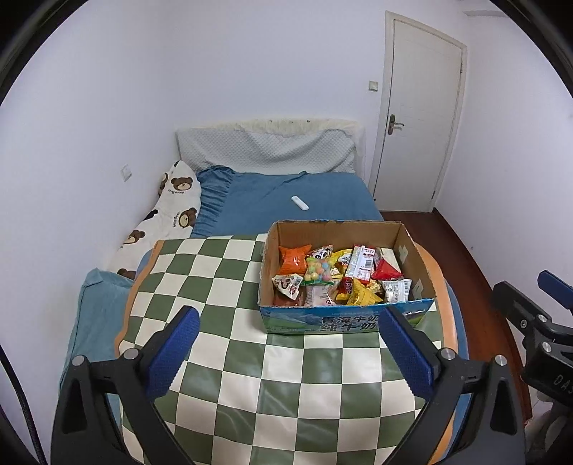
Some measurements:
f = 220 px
Range to the spot at column 280, row 141? Report lengths in m. Number only.
=> 1.67
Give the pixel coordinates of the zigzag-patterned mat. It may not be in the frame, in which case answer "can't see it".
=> can't see it
Could you figure out which of the spot at column 224, row 360 and the white remote is farther away? It may not be in the frame, in which case answer "can't see it".
=> white remote
At which pixel can you see the green-and-white checkered mat, and how far away, in m? It may not be in the frame, in which case answer "can't see it".
=> column 214, row 286, 0.54 m
what depth is the bear-print pillow at
Report lengths in m. Number only. It may not be in the frame, in which case answer "can't see it".
=> 1.30
Give the depth of the open cardboard box at column 419, row 258 relative to the camera. Report lengths in m. Number only. It may not be in the frame, in which case answer "can't see it".
=> 0.44
